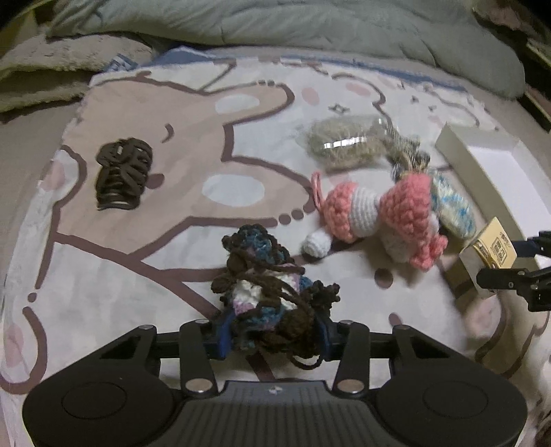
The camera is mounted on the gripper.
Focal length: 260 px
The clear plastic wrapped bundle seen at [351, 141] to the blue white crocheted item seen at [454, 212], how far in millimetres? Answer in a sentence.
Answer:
I'd say 140 millimeters.
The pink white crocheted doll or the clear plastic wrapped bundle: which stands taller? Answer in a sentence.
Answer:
It's the pink white crocheted doll.
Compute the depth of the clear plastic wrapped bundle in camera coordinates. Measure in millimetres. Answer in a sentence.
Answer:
The camera is 270 millimeters from the clear plastic wrapped bundle.
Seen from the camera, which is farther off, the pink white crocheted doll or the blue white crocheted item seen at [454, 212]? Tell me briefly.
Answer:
The blue white crocheted item, by depth.
